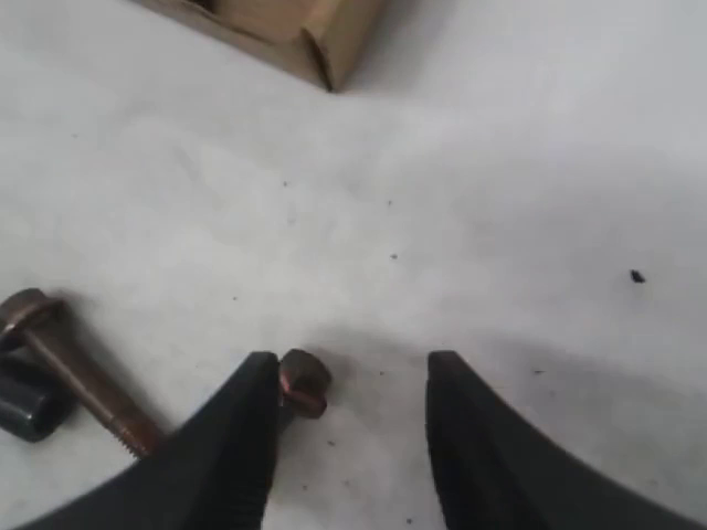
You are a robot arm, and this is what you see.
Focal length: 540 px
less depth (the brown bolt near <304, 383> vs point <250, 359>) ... Point <250, 359>
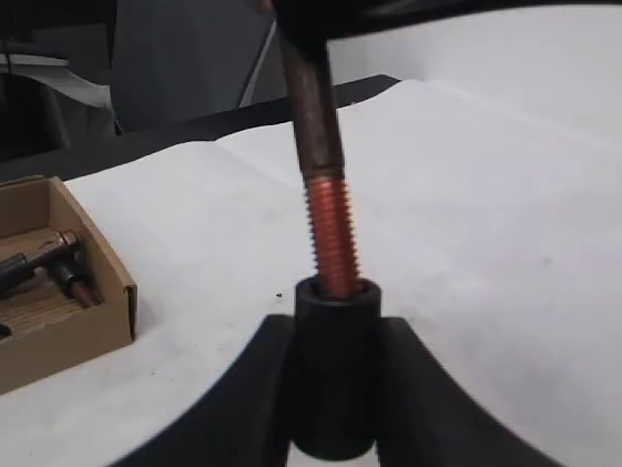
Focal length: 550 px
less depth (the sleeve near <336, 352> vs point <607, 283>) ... The sleeve near <336, 352>
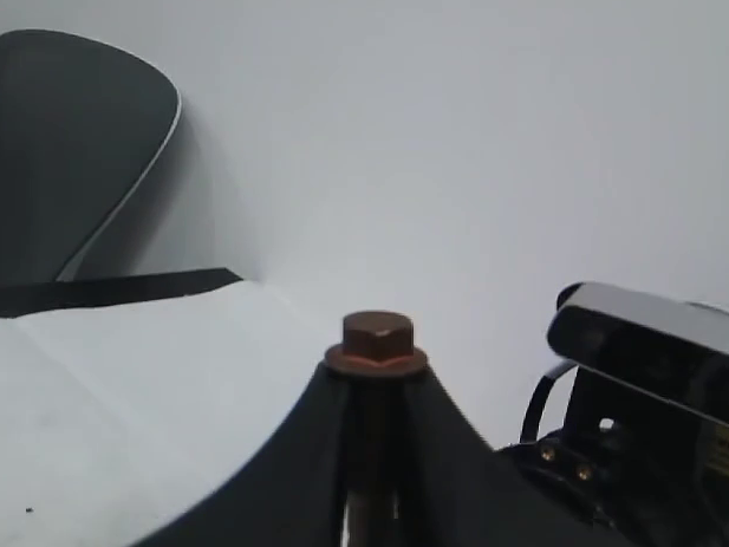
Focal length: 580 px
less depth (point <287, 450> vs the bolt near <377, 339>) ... Point <287, 450>
